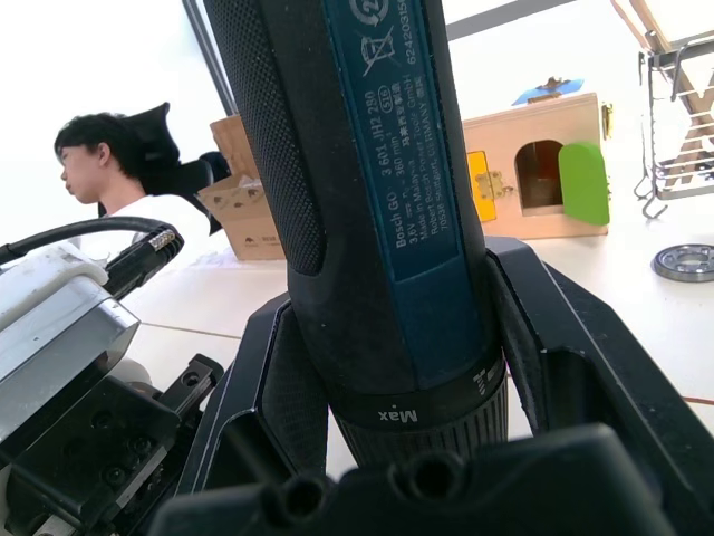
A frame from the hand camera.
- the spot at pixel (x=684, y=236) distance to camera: 0.371 m.
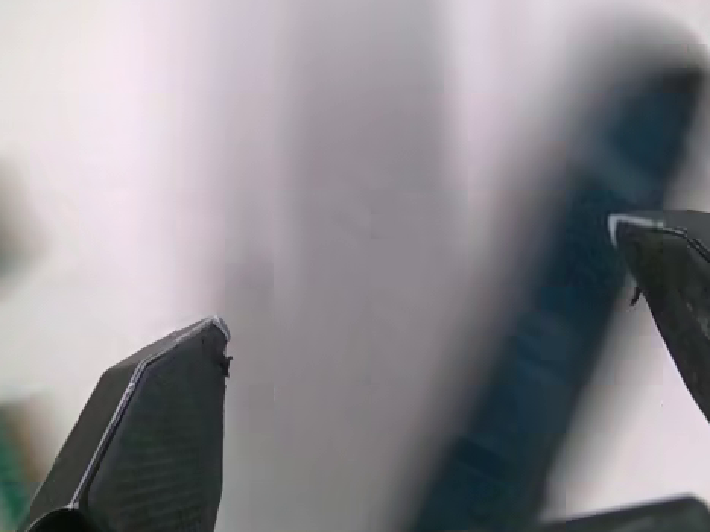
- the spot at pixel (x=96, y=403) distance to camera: 0.077 m.
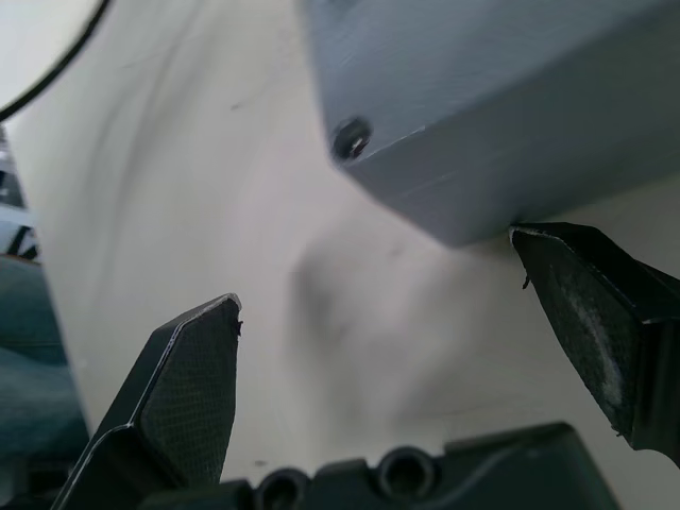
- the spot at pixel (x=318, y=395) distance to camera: 0.115 m.
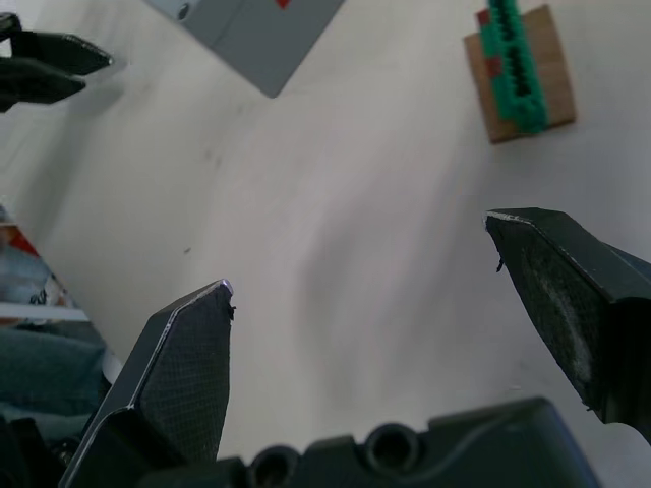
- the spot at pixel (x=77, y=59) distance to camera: 0.260 m.
